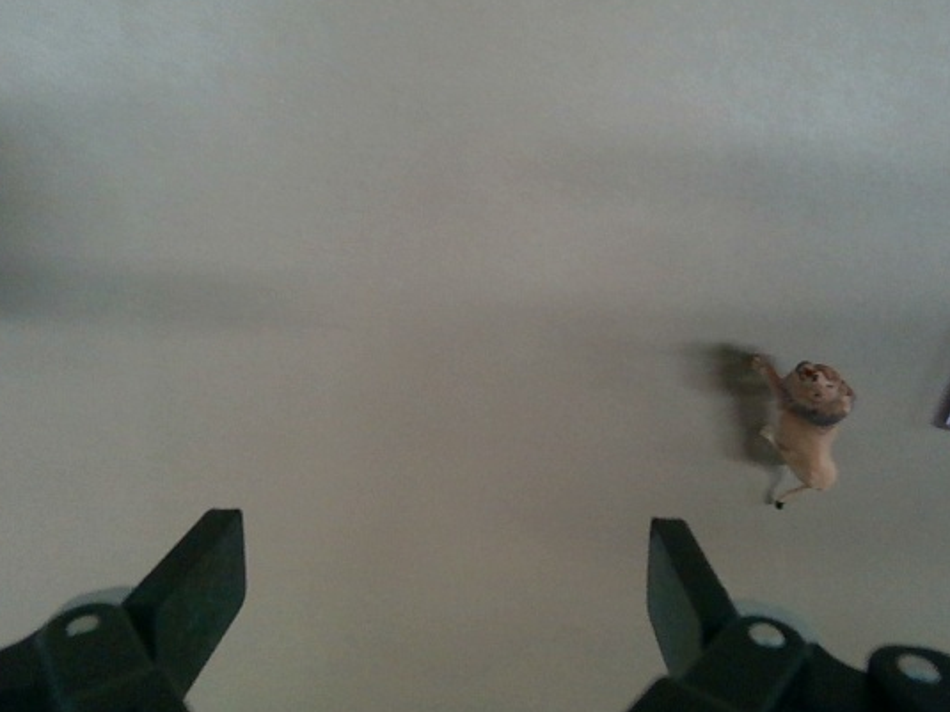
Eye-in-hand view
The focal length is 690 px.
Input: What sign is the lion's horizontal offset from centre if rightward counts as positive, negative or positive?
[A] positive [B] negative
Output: [A]
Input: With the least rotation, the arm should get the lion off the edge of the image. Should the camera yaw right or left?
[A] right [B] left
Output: [B]
